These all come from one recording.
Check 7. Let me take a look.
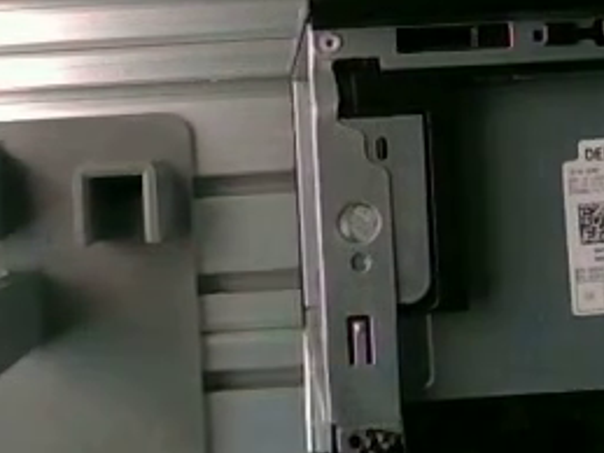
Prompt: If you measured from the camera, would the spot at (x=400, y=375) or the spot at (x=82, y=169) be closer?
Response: the spot at (x=400, y=375)

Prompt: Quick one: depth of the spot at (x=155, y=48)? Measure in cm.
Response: 37.5 centimetres

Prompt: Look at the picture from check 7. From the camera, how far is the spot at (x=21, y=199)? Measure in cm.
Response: 37.2 centimetres

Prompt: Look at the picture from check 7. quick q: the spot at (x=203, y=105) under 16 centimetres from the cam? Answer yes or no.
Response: no

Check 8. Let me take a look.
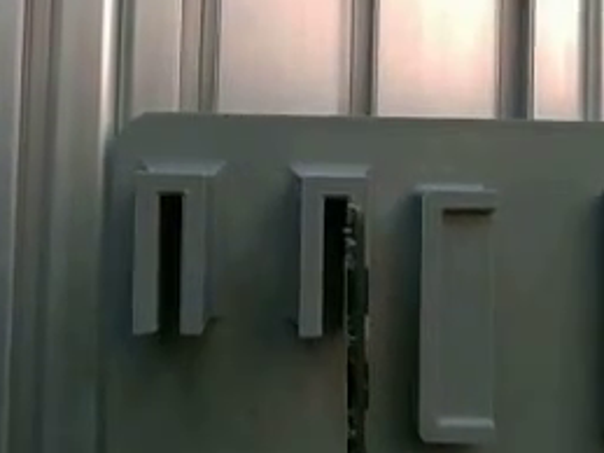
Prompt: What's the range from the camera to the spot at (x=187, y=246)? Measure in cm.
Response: 20.3 centimetres

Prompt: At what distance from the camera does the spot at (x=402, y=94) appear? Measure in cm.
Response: 22.9 centimetres

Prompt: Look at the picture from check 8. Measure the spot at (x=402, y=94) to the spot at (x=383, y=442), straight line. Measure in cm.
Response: 8.4 centimetres

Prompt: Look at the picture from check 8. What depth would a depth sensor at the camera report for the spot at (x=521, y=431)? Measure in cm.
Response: 22.9 centimetres

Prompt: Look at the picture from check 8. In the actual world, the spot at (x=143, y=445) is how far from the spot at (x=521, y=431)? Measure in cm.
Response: 9.1 centimetres

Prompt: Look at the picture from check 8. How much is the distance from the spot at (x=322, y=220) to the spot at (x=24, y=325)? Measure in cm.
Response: 8.0 centimetres

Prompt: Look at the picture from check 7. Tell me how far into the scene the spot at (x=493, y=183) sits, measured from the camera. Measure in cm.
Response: 22.6 centimetres

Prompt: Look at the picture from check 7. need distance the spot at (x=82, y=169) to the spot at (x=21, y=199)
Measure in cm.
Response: 5.2 centimetres

